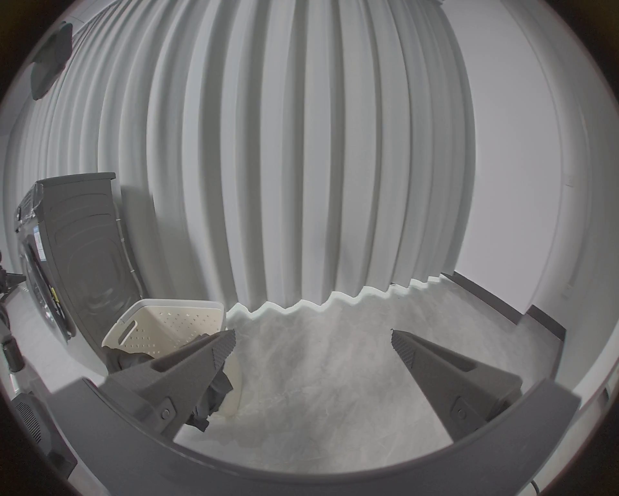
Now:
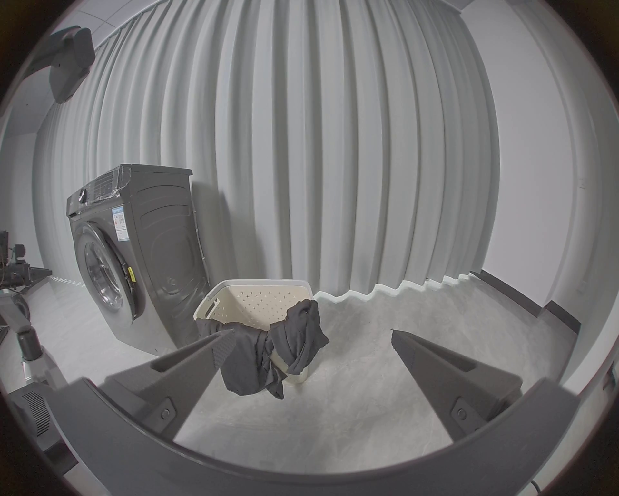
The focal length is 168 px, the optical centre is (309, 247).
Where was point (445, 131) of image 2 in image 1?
[413, 118]
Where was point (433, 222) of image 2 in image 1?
[397, 222]
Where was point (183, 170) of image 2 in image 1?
[104, 175]
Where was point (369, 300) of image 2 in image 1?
[324, 311]
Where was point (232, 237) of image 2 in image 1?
[162, 245]
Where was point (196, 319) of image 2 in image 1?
[103, 347]
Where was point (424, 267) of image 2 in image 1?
[387, 271]
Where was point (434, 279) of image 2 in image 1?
[400, 284]
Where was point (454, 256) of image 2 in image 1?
[422, 258]
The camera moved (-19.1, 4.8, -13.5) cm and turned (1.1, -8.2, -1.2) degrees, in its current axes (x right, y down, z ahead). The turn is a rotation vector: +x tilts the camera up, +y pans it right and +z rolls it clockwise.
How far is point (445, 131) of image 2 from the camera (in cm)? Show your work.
Same point in image 1: (413, 118)
Lens distortion: too large to triangulate
Depth ≈ 78.3 cm
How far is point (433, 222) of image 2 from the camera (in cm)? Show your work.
Same point in image 1: (397, 222)
Lens distortion: too large to triangulate
Depth ≈ 96.3 cm
